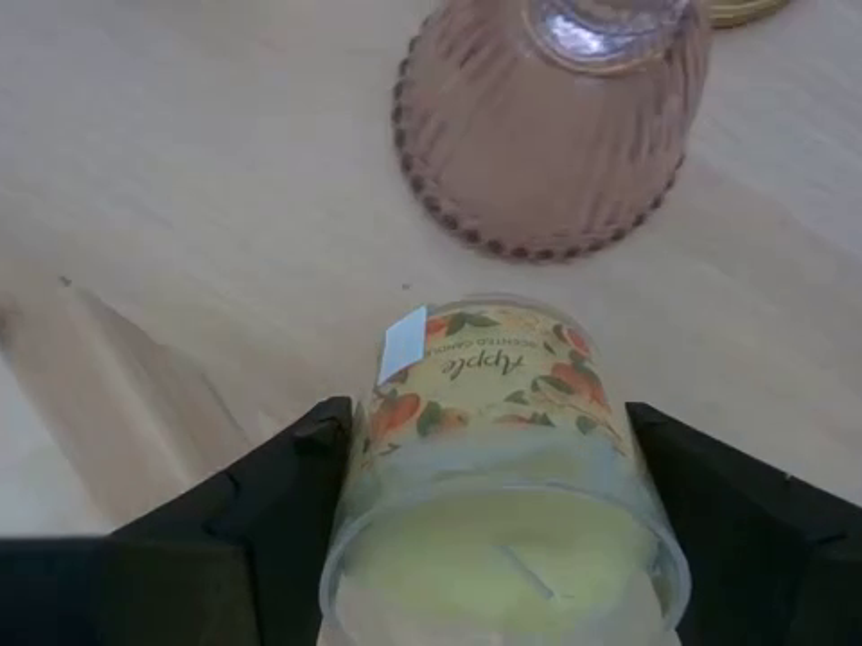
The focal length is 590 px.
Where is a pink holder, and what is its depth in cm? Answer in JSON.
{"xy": [554, 119], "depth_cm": 11.3}
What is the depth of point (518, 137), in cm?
11.9
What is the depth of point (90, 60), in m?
0.139
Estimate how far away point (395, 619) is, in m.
0.088
